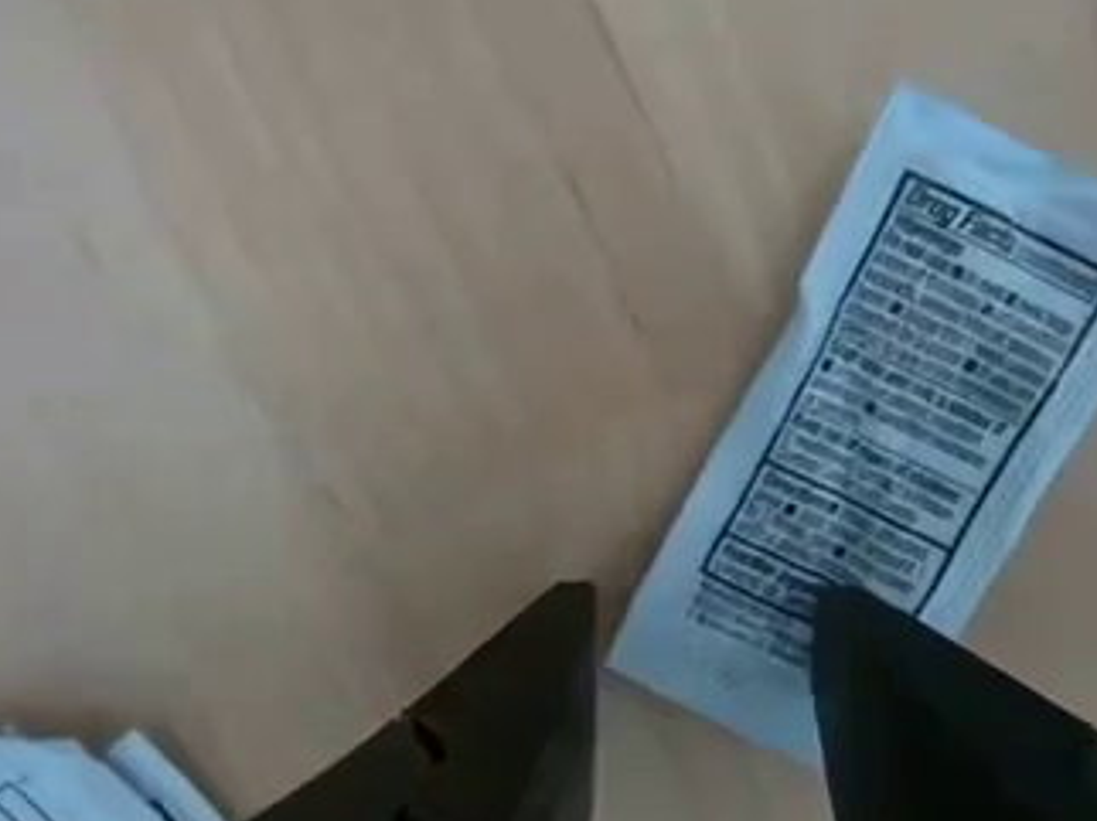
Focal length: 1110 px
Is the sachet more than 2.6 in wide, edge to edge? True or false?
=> False.
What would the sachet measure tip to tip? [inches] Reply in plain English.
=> The estimate for the length of the sachet is 2.4 in.
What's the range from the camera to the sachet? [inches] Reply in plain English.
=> By my estimate, the sachet is 4.0 in from the camera.
